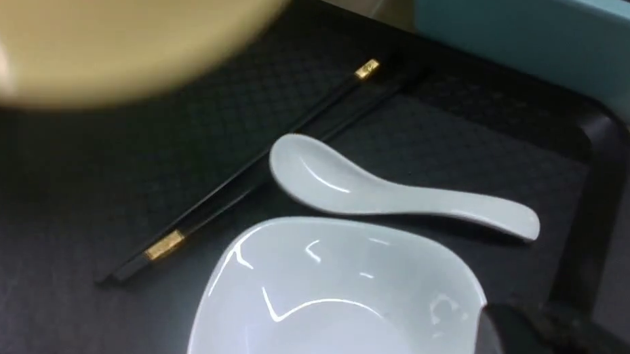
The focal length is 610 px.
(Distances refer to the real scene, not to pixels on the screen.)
pixel (341, 198) distance from pixel (435, 327): 3 inches
foreground pick, pixel (429, 158) vs pixel (435, 327): pixel (435, 327)
estimated 3D distance, pixel (546, 17) to pixel (429, 158): 4 inches
dist pixel (469, 253) to pixel (63, 129): 9 inches
distance camera to pixel (341, 198): 13 inches
